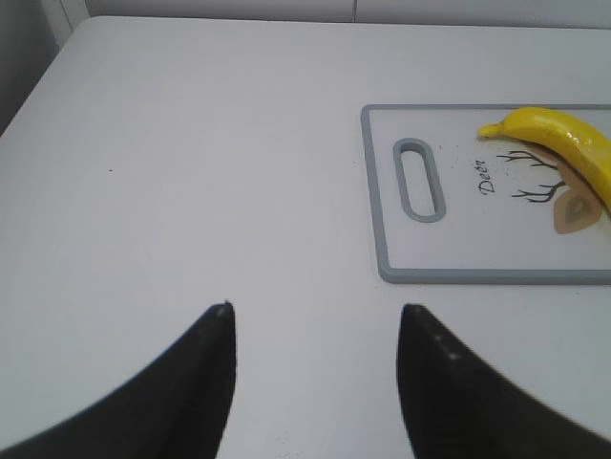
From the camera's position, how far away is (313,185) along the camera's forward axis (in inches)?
18.19

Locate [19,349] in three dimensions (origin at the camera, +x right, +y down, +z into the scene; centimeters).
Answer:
(-21.6, 10.0, 35.4)

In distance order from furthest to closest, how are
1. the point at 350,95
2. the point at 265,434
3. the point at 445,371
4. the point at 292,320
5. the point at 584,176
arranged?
1. the point at 350,95
2. the point at 584,176
3. the point at 292,320
4. the point at 265,434
5. the point at 445,371

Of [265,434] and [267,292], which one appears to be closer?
[265,434]

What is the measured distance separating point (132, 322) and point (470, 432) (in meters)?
0.342

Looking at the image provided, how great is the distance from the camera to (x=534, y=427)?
0.222ft

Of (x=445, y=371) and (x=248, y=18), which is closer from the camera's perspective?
(x=445, y=371)

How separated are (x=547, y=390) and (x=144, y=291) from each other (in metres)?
0.315

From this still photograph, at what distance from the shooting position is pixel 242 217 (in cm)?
43.6

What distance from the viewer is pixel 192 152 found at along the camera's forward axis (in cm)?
49.2

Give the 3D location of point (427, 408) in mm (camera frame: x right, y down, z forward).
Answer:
(24, 39, 95)

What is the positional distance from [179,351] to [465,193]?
1.311ft

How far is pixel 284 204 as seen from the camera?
447 mm

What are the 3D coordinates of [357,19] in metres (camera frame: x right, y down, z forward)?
(0.071, -0.281, 0.678)

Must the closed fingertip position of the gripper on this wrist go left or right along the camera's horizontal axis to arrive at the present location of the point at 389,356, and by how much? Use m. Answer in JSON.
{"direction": "right", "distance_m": 0.059}

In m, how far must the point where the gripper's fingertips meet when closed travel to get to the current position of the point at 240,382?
0.241

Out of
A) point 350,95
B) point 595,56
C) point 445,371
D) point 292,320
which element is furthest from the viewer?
point 595,56

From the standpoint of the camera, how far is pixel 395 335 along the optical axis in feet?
1.189

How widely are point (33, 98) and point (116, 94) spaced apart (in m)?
0.094

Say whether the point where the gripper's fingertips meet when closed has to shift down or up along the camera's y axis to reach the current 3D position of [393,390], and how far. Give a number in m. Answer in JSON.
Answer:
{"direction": "down", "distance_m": 0.092}

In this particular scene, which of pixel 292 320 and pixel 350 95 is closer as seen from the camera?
pixel 292 320

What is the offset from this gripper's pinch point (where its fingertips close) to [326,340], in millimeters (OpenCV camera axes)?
(11, 63, 239)

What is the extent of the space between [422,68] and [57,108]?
43.5 centimetres

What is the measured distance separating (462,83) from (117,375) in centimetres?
48.0

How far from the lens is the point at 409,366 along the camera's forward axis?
0.107 meters

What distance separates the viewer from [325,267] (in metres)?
0.401

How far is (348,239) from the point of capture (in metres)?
0.420
